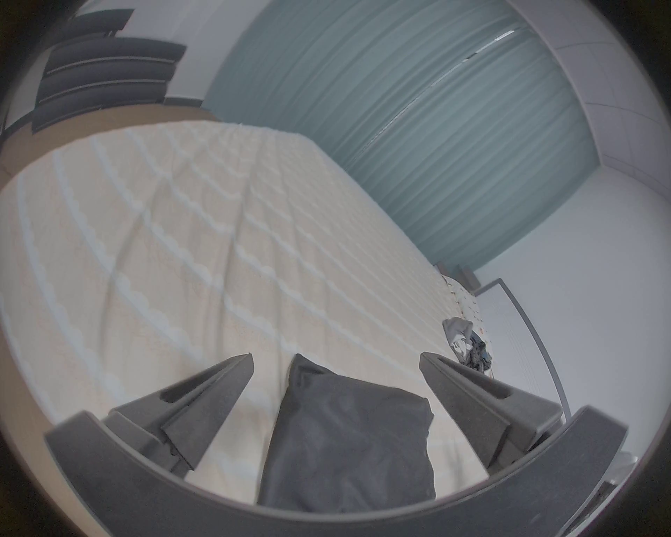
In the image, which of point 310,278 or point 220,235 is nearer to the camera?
point 220,235

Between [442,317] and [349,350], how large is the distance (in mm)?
727

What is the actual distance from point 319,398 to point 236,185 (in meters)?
0.382

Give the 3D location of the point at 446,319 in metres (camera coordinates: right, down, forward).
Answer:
(0.543, 0.249, 0.777)

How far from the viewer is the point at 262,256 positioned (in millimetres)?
269

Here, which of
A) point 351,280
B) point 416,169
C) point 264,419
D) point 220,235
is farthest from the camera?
point 416,169

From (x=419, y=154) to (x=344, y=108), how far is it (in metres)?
0.699

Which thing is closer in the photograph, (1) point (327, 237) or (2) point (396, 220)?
(1) point (327, 237)

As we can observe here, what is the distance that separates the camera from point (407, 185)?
1405mm

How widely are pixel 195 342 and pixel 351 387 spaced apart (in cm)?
20.8

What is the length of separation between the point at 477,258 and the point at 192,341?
2279mm

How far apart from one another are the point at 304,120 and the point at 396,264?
1.409 m

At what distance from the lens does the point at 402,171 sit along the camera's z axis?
1345mm

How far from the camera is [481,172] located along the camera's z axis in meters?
1.167

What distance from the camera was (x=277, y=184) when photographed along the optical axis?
0.431m

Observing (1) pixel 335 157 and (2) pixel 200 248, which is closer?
(2) pixel 200 248

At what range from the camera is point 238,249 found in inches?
9.60

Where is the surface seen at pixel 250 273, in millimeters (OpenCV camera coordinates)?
(-116, 7, 237)

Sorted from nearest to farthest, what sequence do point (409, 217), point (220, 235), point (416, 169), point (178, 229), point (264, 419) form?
point (264, 419) < point (178, 229) < point (220, 235) < point (416, 169) < point (409, 217)

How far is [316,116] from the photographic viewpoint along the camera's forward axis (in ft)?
3.948

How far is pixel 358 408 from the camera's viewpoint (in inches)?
8.35

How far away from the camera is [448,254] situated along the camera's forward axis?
5.592 feet

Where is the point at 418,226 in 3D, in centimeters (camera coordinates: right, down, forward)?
(78.8, -39.4, 158.9)
